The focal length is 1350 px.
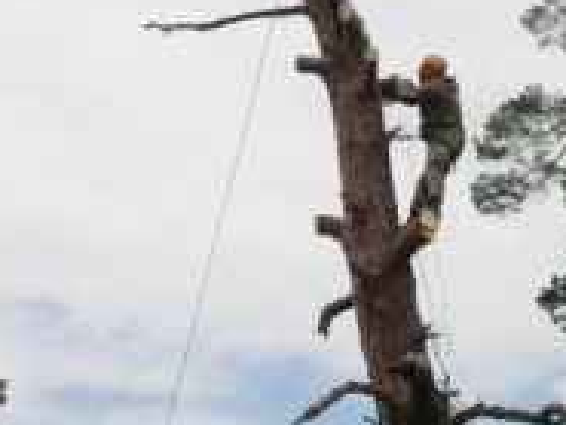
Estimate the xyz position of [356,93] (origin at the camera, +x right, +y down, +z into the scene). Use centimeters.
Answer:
(35, -58, 677)

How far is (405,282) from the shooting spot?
6.44m

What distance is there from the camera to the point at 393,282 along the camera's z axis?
643 centimetres

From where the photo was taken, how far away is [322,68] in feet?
22.5

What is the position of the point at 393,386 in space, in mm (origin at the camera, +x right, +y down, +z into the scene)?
(481, 781, 6164)

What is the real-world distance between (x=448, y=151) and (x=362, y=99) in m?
0.49

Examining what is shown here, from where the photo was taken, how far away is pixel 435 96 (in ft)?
23.0

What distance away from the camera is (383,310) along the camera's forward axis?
639 cm

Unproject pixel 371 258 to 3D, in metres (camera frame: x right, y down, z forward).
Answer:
(0.40, 0.22, 6.42)

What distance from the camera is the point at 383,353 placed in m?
6.30

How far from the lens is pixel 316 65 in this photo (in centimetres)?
683

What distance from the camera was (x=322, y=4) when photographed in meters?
6.84

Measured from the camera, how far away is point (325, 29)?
686 centimetres
